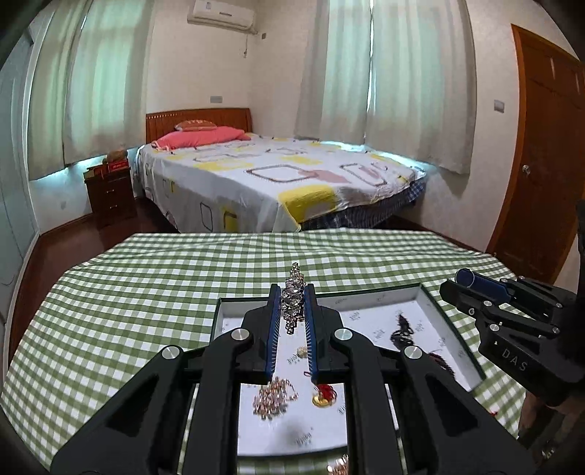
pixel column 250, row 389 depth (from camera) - 0.21 metres.
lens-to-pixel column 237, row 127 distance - 2.51 metres.
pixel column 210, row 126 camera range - 1.92 metres.
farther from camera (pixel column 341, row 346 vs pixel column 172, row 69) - Pixel column 172, row 69.
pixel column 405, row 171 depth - 1.34 metres.
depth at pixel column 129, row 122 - 1.51 metres.
